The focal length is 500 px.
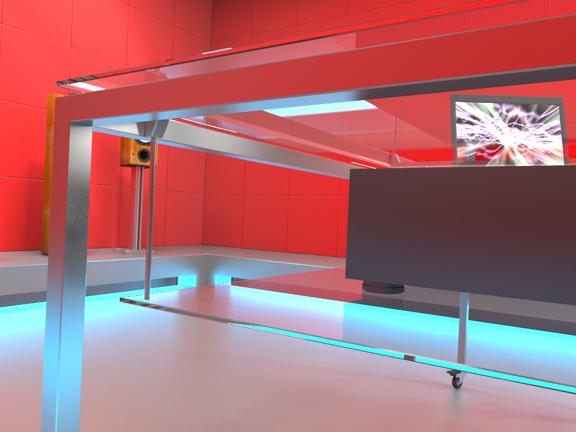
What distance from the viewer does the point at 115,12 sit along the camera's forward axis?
3.99m

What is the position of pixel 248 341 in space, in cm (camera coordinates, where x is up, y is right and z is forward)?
(-56, -18, 224)

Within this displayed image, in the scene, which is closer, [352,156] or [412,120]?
[412,120]

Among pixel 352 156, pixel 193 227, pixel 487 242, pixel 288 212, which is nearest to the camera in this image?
pixel 487 242

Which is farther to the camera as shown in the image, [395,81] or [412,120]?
[412,120]

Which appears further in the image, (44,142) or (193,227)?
(193,227)

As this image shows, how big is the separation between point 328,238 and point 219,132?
141 inches

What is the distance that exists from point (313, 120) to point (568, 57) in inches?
14.0

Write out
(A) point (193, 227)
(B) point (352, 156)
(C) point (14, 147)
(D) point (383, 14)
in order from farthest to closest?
(A) point (193, 227) > (D) point (383, 14) > (C) point (14, 147) > (B) point (352, 156)

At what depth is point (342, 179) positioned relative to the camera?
4106 millimetres

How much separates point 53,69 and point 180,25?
4.63 feet

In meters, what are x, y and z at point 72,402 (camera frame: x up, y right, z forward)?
(-0.17, -0.20, 0.47)

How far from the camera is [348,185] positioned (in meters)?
4.07

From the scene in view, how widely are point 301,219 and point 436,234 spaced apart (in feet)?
12.2

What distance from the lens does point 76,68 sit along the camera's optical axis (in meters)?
3.73

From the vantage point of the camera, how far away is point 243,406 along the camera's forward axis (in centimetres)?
149

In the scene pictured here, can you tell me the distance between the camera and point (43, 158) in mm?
3540

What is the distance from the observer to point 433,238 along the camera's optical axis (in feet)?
1.91

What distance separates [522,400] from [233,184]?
347cm

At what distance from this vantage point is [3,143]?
3.31 m

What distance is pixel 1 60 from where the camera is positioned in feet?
10.8

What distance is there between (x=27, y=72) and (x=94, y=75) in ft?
11.5

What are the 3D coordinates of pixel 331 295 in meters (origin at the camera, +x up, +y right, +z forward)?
(-0.10, 0.05, 0.60)
